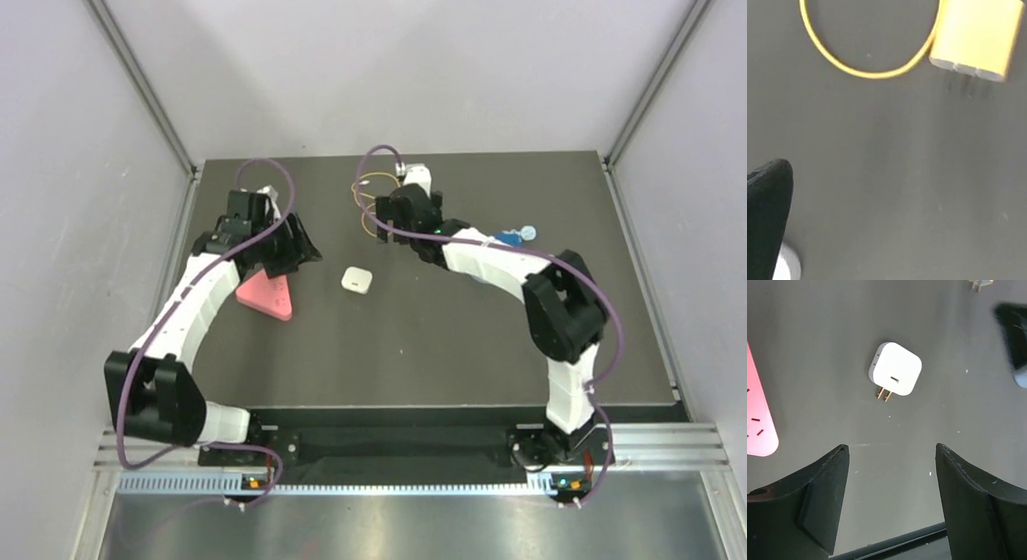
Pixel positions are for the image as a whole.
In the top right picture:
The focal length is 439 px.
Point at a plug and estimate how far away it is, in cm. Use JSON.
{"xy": [978, 35], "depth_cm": 23.2}
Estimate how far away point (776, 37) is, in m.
0.27
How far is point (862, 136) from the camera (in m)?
0.26
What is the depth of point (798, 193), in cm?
25.8
